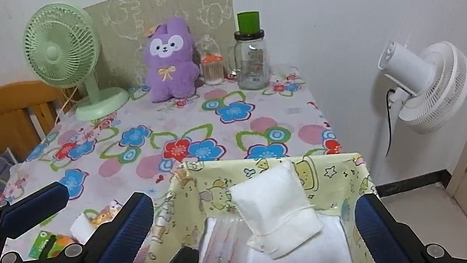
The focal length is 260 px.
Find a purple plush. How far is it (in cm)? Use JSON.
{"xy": [171, 67], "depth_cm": 60.1}
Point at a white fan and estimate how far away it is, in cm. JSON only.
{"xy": [424, 84], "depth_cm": 59.3}
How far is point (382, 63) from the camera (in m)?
0.654
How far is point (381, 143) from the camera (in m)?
0.939
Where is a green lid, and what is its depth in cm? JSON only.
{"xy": [249, 22], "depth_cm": 55.4}
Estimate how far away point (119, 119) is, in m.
0.573
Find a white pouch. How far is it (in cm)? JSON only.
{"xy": [277, 214], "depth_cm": 24.3}
